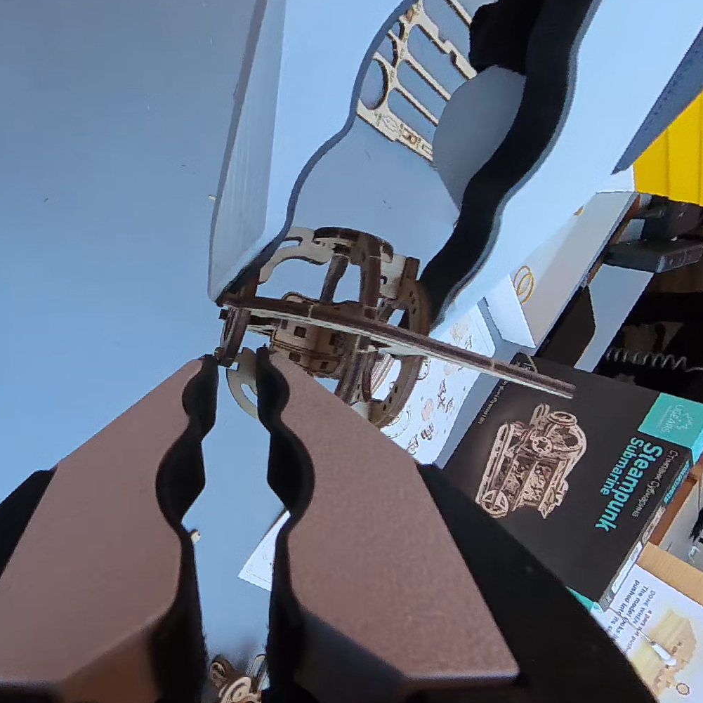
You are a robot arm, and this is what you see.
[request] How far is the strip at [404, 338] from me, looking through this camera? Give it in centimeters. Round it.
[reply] It's about 13 cm away.
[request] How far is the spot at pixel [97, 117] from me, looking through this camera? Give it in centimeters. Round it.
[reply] It's about 24 cm away.
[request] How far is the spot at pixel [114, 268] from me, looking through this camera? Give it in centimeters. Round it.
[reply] It's about 26 cm away.
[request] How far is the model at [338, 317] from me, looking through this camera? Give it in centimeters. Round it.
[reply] It's about 12 cm away.
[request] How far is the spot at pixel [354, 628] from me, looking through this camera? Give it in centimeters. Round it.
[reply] It's about 7 cm away.
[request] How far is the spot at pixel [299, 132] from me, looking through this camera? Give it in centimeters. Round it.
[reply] It's about 12 cm away.
